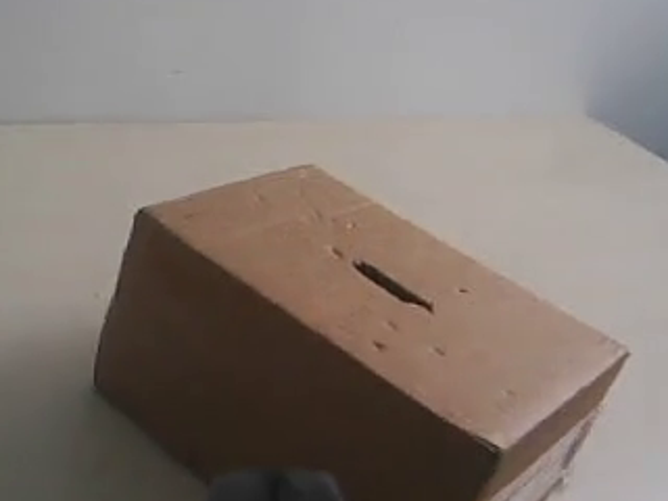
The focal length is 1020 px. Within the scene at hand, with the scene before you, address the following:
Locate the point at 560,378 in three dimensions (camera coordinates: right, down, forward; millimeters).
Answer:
(94, 53, 432)

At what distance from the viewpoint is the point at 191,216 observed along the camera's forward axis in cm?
46.7

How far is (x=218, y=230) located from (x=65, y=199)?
240mm

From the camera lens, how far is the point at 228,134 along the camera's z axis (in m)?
0.832

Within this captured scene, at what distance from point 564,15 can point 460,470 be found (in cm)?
74.2

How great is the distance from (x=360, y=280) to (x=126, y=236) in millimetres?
238

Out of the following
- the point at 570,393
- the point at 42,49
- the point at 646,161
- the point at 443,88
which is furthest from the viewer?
the point at 646,161

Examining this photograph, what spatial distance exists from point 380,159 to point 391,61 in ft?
0.339

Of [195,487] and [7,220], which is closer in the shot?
[195,487]

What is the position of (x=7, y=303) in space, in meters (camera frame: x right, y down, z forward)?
(-0.178, 0.029, 0.549)

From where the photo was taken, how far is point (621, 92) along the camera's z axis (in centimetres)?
117.4

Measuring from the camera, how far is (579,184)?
0.953m

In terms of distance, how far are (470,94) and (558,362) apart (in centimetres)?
61.0

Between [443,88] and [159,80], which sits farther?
[443,88]

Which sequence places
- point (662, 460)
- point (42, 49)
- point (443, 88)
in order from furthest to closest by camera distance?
point (443, 88) → point (42, 49) → point (662, 460)

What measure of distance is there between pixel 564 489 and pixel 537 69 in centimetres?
60.3

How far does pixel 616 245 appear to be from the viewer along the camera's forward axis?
852 millimetres

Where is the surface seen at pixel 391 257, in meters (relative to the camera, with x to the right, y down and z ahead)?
(0.027, 0.003, 0.487)

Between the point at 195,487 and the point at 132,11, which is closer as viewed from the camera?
the point at 195,487

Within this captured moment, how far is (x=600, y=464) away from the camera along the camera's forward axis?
575 mm

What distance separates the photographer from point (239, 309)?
433mm

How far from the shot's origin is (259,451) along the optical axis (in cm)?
44.7

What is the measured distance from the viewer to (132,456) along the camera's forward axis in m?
0.473
